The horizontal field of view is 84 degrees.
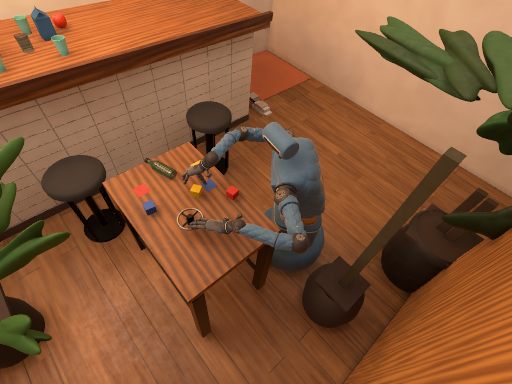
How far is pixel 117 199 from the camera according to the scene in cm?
161.8

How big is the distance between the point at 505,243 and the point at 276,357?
145.0cm

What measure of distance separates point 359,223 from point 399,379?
163.5cm

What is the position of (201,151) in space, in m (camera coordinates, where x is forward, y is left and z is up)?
(3.033, 0.578, 0.430)

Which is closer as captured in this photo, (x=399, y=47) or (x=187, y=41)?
(x=399, y=47)

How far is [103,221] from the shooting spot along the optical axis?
7.597ft

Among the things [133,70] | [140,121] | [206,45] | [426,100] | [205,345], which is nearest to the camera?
[205,345]

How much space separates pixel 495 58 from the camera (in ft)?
3.411

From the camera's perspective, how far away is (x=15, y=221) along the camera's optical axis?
223.3 cm

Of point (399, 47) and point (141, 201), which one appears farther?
point (141, 201)

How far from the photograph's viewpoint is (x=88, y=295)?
204.7 cm

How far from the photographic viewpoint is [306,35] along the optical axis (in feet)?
12.737

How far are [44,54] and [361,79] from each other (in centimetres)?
325.5

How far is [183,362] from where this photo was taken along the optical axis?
6.037ft

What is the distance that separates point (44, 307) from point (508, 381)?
2455mm

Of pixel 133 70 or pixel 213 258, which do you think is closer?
pixel 213 258

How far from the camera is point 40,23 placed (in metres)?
1.905

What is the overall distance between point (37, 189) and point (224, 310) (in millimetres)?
1695

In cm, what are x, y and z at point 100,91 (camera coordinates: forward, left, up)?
(204.5, 111.3, 71.9)

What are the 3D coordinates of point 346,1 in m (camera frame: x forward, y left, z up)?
(3.264, -1.034, 2.176)

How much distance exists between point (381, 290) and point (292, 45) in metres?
3.492

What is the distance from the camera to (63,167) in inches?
75.03

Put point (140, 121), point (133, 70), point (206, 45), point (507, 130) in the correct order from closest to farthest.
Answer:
point (507, 130), point (133, 70), point (206, 45), point (140, 121)
